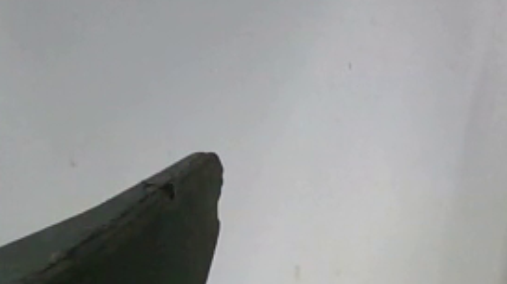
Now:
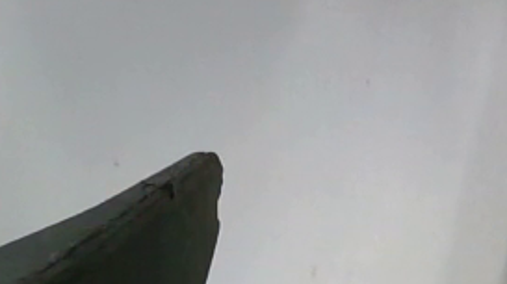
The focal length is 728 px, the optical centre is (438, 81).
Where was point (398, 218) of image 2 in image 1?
[387, 211]
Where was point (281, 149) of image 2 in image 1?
[256, 142]
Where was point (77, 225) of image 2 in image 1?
on the gripper
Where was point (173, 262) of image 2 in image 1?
on the gripper
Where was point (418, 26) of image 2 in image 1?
[404, 3]
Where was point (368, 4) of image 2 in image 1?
out of view
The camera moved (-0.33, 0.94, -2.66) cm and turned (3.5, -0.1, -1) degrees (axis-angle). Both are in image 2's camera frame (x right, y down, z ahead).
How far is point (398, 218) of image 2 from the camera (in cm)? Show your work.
Same point in image 1: (387, 211)
Lens distortion: small
Corrected for the turn = (387, 211) rotated by (-3.5, 0.1, 1) degrees = (385, 257)
Shift in y = 257 - 218 = 39 px
Pixels from centre = 257 - 81 = 176 px
Depth = (focal length * move down - pixels from centre * move ahead) / shift = (728 * 0.94 - 176 * (-2.66)) / 39 = (684.32 - (-468.16)) / 39 = 1152.48 / 39 = 29.6 cm
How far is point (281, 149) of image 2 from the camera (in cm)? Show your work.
Same point in image 1: (256, 142)
Lens distortion: small
Corrected for the turn = (256, 142) rotated by (-3.5, 0.1, 1) degrees = (255, 184)
Shift in y = 184 - 149 = 35 px
Pixels from centre = 184 - 81 = 103 px
Depth = (focal length * move down - pixels from centre * move ahead) / shift = (728 * 0.94 - 103 * (-2.66)) / 35 = (684.32 - (-273.98)) / 35 = 958.3 / 35 = 27.4 cm
